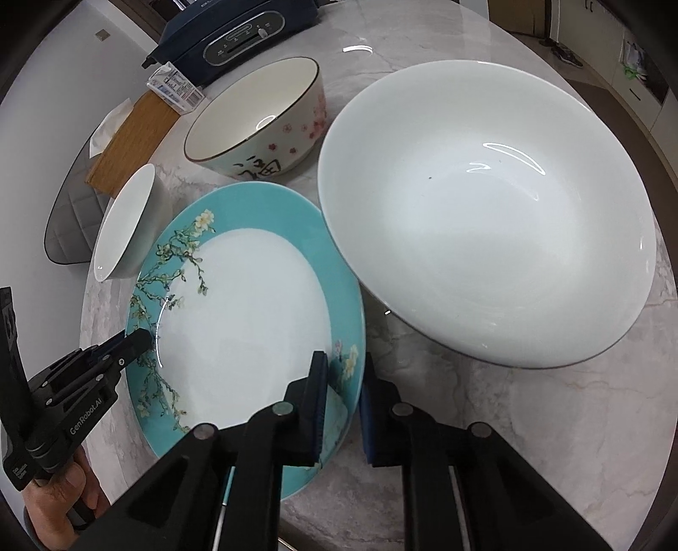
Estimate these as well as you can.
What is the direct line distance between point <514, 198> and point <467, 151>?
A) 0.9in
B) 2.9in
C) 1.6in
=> C
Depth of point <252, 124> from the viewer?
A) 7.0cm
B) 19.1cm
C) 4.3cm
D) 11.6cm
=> B
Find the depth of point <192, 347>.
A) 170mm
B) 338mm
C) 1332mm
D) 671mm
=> A
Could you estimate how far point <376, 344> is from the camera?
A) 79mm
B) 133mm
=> B
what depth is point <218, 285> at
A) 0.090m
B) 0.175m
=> B
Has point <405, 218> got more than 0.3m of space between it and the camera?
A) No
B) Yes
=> A
